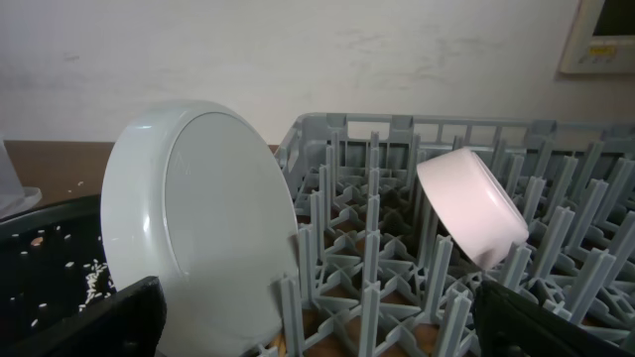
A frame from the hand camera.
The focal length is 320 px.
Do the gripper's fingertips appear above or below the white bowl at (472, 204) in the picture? Below.
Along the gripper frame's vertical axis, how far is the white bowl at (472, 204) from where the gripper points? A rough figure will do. Down by 6 cm.
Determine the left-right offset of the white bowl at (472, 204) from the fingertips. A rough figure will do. Right by 13 cm.
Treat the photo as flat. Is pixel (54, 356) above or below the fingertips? Below.
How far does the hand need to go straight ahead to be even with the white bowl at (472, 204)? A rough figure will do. 17 cm.
